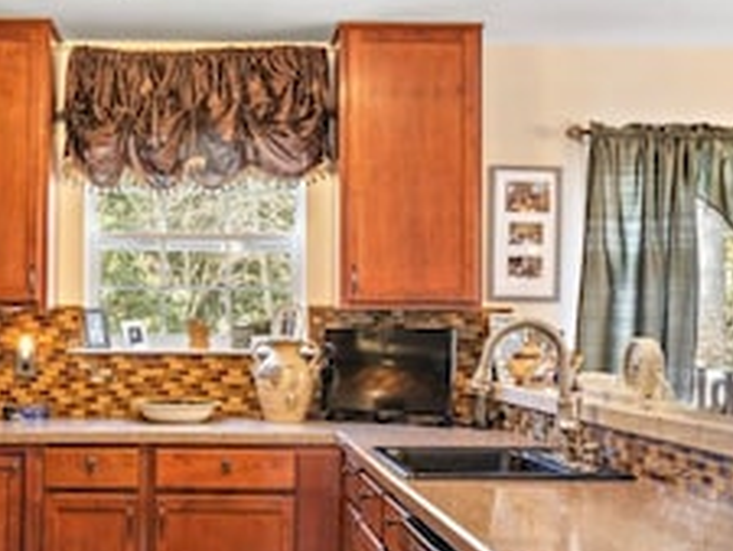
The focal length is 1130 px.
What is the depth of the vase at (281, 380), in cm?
441.8
